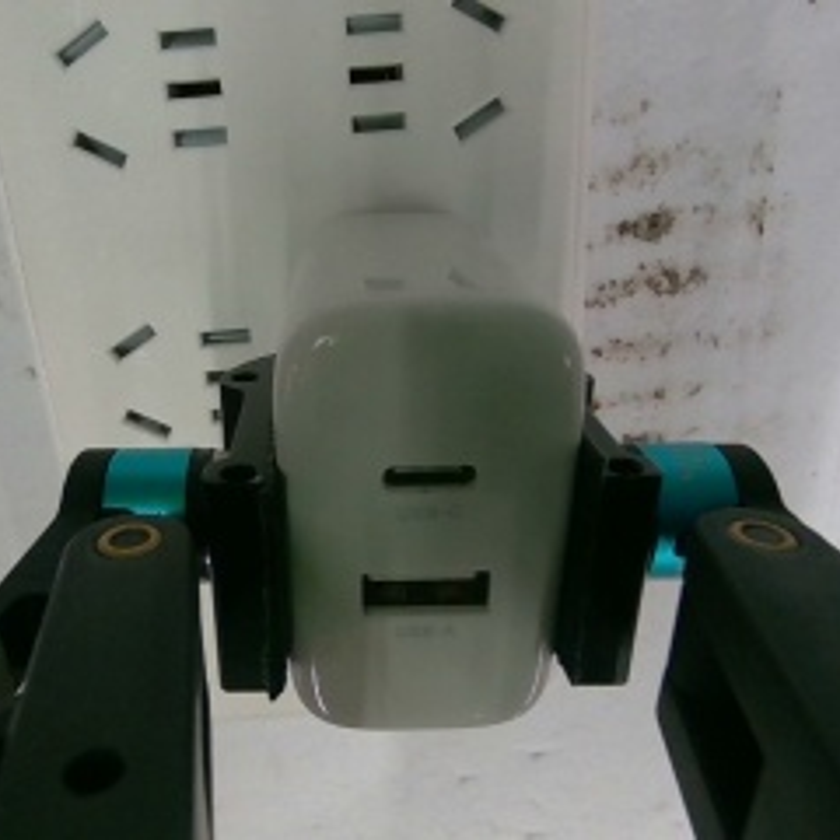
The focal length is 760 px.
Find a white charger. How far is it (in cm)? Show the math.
Location: (432, 365)
Edges: (281, 470), (572, 470)
Span in pixels = 572 − 281 = 291 px
Real span ≈ 3.2 cm
Depth = focal length × real span / span in pixels = 760 × 3.2 / 291 = 8.4 cm
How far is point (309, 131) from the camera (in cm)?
10.5
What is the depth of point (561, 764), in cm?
19.0
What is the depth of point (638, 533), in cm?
8.4
